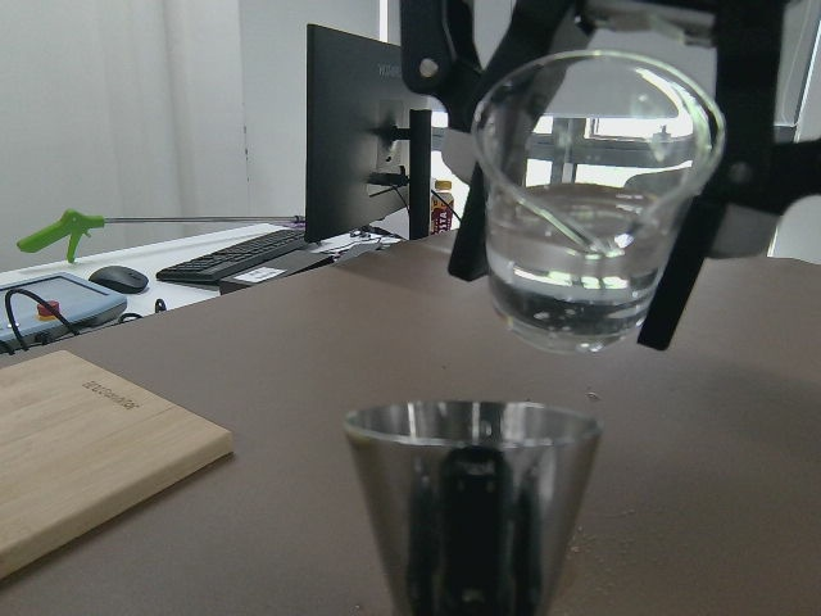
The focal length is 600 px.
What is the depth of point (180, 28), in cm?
229.5
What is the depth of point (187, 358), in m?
0.591
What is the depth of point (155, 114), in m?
2.415
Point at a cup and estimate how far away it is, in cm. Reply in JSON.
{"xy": [597, 144], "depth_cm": 13.0}
